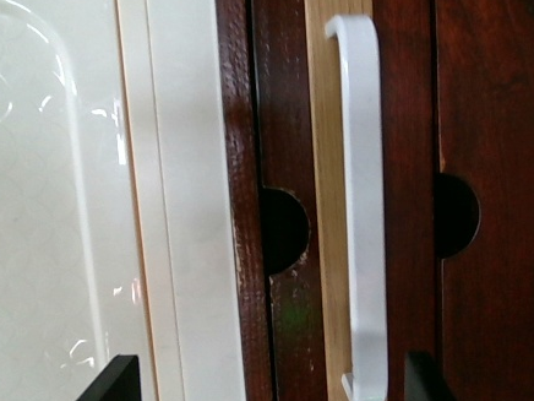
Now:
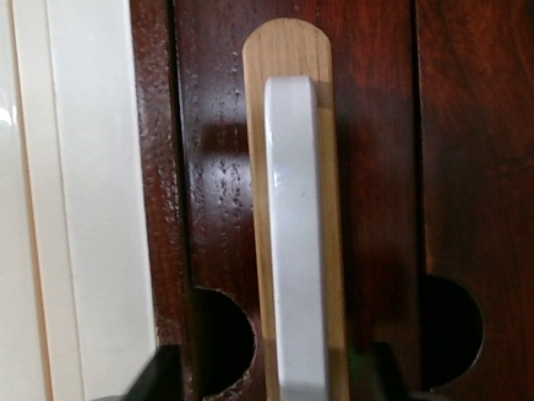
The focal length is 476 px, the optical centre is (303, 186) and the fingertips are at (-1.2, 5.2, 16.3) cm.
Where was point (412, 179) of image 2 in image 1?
[429, 100]
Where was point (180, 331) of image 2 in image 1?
[252, 222]
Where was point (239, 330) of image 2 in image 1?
[298, 220]
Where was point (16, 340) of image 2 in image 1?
[114, 234]
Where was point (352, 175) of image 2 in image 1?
[385, 98]
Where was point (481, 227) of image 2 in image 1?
[479, 136]
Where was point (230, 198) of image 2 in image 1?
[293, 115]
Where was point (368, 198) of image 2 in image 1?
[396, 115]
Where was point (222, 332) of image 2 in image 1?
[284, 223]
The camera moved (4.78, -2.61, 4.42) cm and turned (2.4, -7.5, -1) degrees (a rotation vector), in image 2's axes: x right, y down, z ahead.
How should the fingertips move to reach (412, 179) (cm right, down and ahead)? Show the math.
In image 1: (429, 100)
Lens distortion: small
With the camera's turn undone = (429, 100) rotated by (-2.4, 7.5, 1) degrees = (499, 120)
Disparity in x = 499 - 412 = 87 px
Pixels from centre = 499 - 303 = 196 px
Depth = (focal length × move right - pixels from centre × move ahead) / disparity = (476 × 4.78 - 196 × 4.42) / 87 = (2275.28 - 866.32) / 87 = 1408.96 / 87 = 16.2 cm
Right of the camera = (x - centre x) × depth / focal length = (412 - 303) × 16.2 / 476 = 3.7 cm
Down from the camera = (y - centre y) × depth / focal length = (179 - 186) × 16.2 / 476 = -0.2 cm
Offset = (right, down, depth) - fingertips = (3.7, -0.2, 16.2) - (-1.2, 5.2, 16.3) = (4.9, -5.4, -0.1) cm
Between the fingers? no
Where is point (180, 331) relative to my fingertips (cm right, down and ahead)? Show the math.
In image 1: (252, 222)
Lens distortion: small
With the camera's turn undone = (252, 222) rotated by (-2.4, 7.5, 1) degrees = (314, 242)
Disparity in x = 314 - 180 = 134 px
Pixels from centre = 314 - 303 = 11 px
Depth = (focal length × move right - pixels from centre × move ahead) / disparity = (476 × 4.78 - 11 × 4.42) / 134 = (2275.28 - 48.62) / 134 = 2226.66 / 134 = 16.6 cm
Right of the camera = (x - centre x) × depth / focal length = (180 - 303) × 16.6 / 476 = -4.3 cm
Down from the camera = (y - centre y) × depth / focal length = (331 - 186) × 16.6 / 476 = 5.1 cm
Offset = (right, down, depth) - fingertips = (-4.3, 5.1, 16.6) - (-1.2, 5.2, 16.3) = (-3.1, -0.1, 0.3) cm
Between the fingers? maybe
